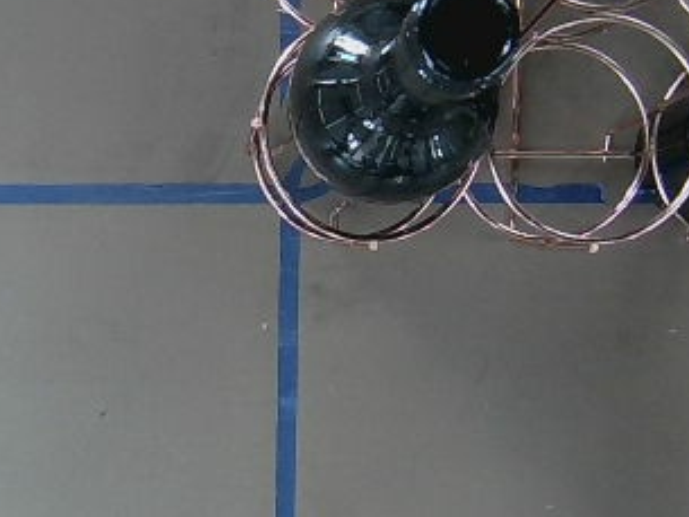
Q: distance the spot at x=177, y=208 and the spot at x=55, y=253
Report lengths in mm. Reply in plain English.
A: ~64 millimetres
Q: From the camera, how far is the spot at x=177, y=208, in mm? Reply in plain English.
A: Close to 512 millimetres.
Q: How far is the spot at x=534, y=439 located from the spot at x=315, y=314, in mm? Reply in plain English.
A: 128 millimetres or so.
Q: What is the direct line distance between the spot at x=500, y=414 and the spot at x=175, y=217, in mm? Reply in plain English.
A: About 191 millimetres.
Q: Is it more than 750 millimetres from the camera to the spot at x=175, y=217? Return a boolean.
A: False
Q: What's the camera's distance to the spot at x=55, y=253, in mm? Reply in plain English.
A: The camera is 506 millimetres from the spot at x=55, y=253.
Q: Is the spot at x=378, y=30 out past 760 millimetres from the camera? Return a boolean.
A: False
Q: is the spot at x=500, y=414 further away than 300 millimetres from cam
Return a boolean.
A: True
